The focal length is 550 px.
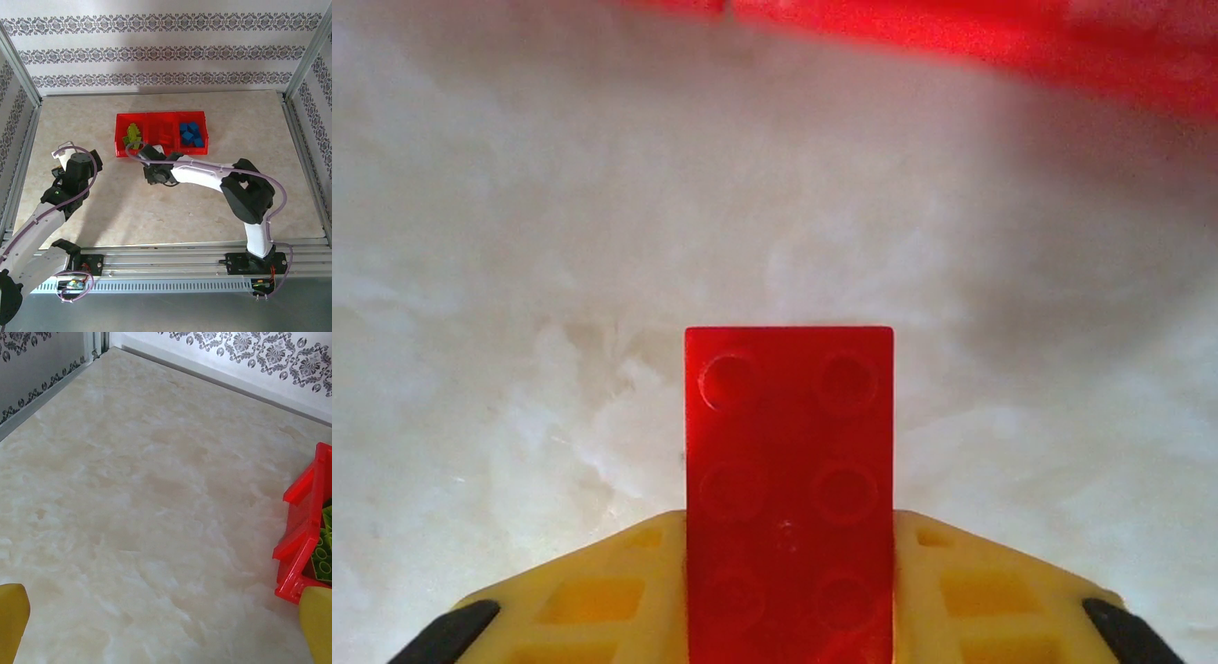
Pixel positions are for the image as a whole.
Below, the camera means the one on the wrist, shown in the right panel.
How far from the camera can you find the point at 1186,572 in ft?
0.40

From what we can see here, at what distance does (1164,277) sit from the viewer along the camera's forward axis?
0.12m

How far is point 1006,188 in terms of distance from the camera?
0.13 m

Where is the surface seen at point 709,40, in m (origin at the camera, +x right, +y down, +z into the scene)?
(-0.016, -0.072, 0.130)

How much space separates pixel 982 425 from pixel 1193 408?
4.8 cm

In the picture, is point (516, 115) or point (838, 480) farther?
point (516, 115)

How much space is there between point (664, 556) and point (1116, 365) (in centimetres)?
10.8

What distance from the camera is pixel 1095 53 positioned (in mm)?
94

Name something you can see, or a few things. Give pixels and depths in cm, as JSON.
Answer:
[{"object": "red brick", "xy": [788, 472], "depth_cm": 7.8}]

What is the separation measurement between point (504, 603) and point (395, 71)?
137 millimetres

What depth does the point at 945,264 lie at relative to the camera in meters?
0.13

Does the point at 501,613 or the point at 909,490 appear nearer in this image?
the point at 501,613

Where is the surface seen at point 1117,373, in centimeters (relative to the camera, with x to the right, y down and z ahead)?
(7.8, 0.8, 12.3)

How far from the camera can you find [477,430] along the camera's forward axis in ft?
0.43

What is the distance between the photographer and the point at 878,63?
0.13 metres

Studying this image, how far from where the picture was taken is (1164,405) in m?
0.12

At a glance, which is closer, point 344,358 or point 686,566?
point 686,566

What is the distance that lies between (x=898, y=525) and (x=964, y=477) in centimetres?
4.9
